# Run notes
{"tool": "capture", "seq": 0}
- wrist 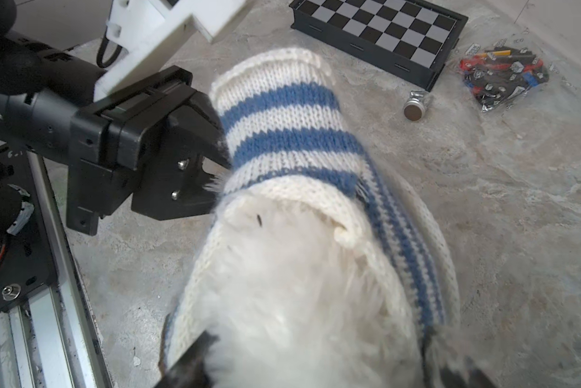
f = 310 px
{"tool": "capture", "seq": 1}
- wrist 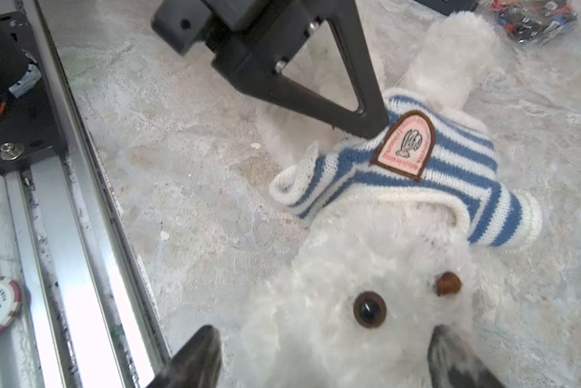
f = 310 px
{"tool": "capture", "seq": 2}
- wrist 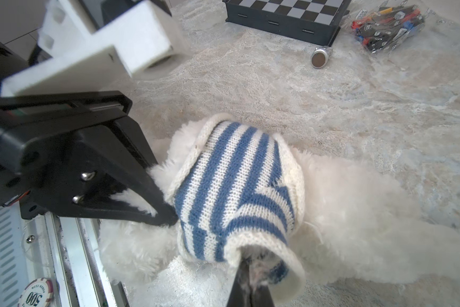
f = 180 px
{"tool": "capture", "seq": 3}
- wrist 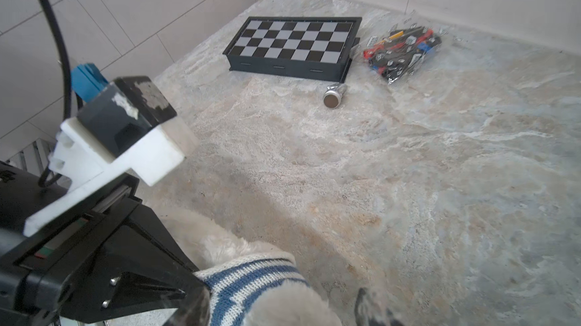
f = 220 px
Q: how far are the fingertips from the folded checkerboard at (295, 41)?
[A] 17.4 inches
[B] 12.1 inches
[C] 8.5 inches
[A] 17.4 inches
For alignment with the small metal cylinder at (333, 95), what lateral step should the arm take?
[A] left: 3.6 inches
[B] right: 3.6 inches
[B] right: 3.6 inches
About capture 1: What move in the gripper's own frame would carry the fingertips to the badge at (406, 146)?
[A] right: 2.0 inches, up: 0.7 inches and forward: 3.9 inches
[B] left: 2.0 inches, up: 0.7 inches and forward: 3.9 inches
[A] right: 2.0 inches, up: 0.7 inches and forward: 3.9 inches
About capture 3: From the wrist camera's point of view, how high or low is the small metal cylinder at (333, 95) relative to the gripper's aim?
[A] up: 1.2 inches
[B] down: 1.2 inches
[A] up: 1.2 inches
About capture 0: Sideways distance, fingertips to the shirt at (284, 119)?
left: 0.4 inches
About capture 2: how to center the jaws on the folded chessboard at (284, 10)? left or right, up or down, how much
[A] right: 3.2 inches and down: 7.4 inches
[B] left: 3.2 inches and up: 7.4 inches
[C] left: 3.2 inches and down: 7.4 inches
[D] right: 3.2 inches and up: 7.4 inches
[D] right: 3.2 inches and up: 7.4 inches
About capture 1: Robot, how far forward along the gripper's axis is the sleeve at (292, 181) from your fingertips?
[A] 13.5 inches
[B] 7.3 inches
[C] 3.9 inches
[C] 3.9 inches
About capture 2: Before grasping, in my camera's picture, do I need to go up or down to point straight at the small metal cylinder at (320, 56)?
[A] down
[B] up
[B] up
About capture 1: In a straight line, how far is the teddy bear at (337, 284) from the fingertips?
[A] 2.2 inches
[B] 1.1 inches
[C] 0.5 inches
[A] 2.2 inches
